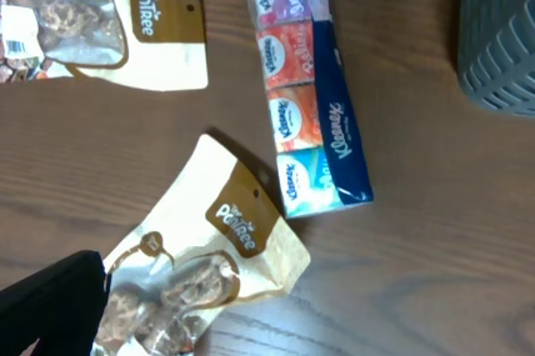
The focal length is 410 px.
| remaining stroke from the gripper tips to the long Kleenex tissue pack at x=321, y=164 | 21cm. |
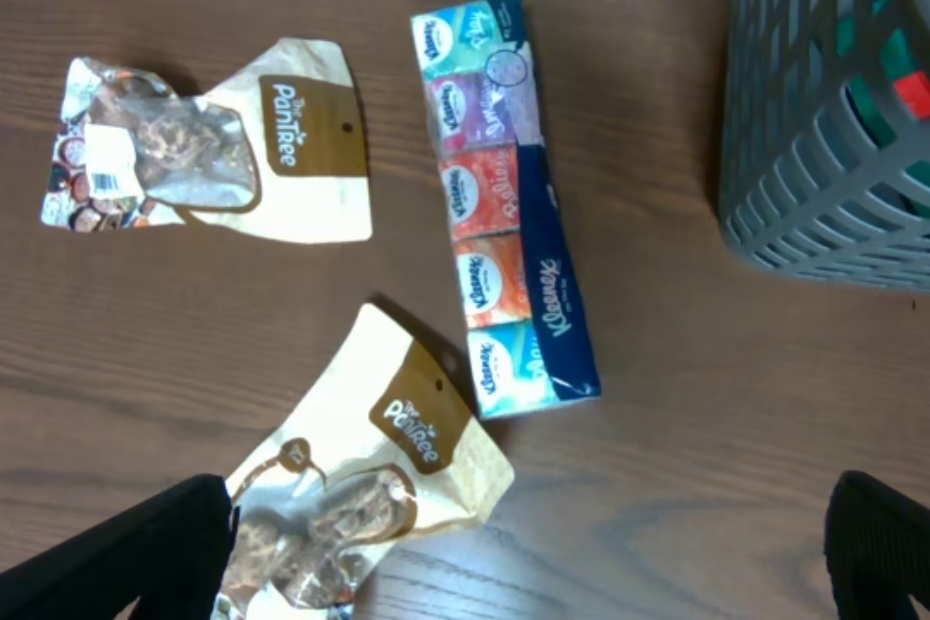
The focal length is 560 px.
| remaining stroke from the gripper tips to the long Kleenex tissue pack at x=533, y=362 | 21cm. |
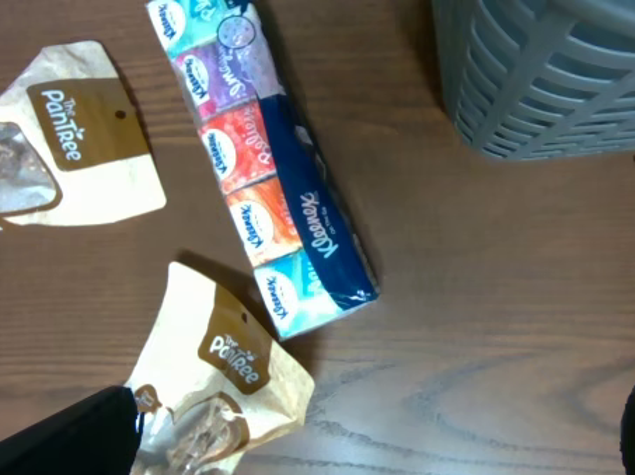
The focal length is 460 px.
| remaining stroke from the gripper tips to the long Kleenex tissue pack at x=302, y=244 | 21cm. |
